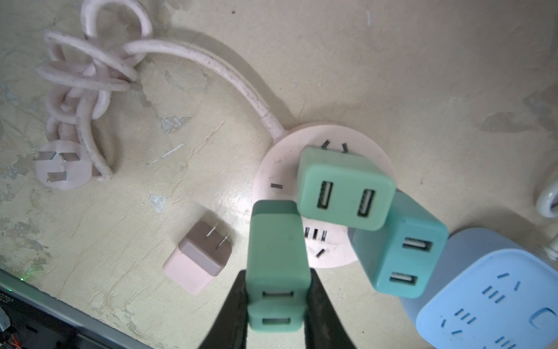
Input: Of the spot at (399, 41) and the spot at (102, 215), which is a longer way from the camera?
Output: spot at (102, 215)
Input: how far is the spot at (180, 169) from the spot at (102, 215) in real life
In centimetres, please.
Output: 9.6
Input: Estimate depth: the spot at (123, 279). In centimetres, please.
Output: 20.9
